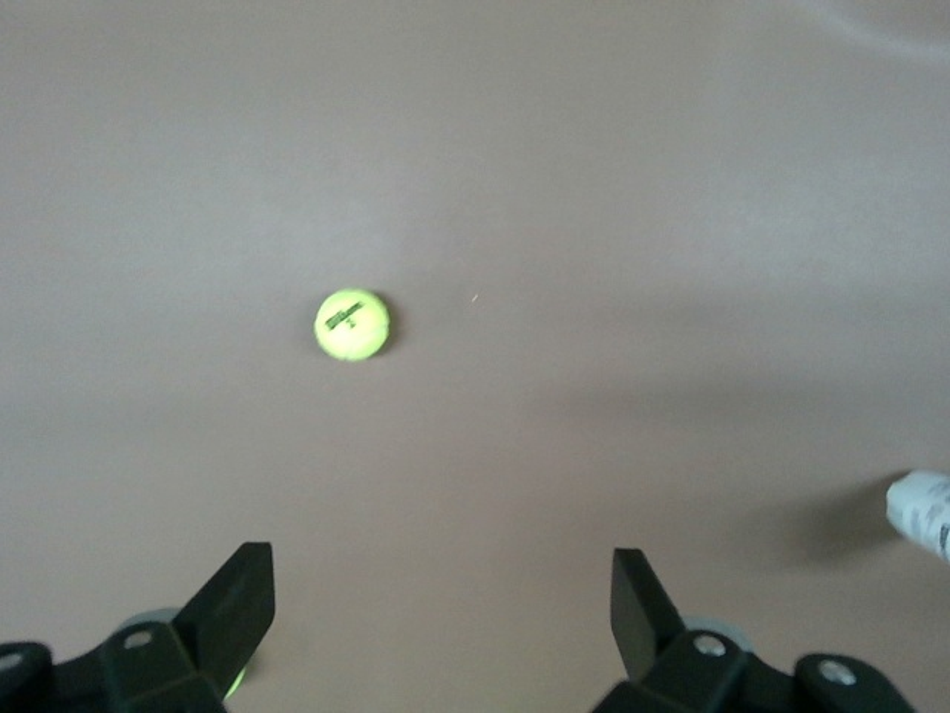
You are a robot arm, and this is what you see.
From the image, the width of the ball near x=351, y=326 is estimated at 7 centimetres.
